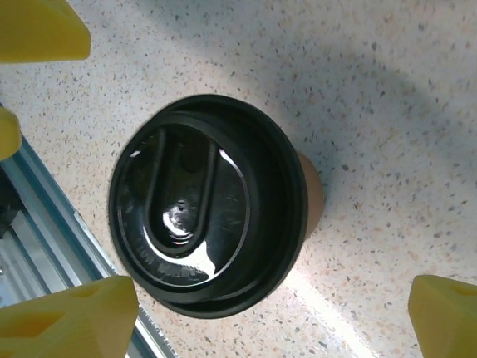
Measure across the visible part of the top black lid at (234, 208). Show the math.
True span ≈ 8.0 cm
Edges: (111, 182), (305, 223)
Span in pixels = √((305 - 111)² + (223 - 182)²) = 198 px
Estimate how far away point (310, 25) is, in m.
0.210
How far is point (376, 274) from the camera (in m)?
0.189
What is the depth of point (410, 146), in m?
0.184
